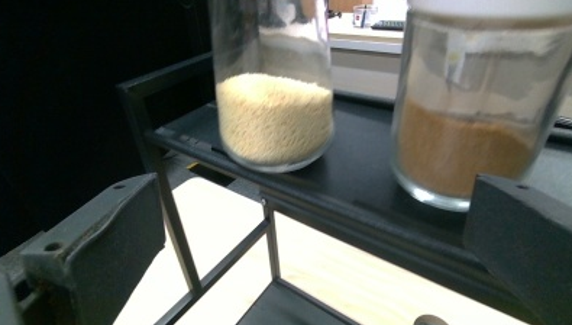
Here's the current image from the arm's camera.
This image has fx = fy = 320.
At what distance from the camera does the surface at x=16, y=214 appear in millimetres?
952 millimetres

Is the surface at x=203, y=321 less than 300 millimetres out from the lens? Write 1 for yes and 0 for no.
0

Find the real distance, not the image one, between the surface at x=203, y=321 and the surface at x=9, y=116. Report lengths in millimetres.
811 millimetres

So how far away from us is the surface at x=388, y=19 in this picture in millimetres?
1401 millimetres

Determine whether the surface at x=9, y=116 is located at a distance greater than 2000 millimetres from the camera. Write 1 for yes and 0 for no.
0

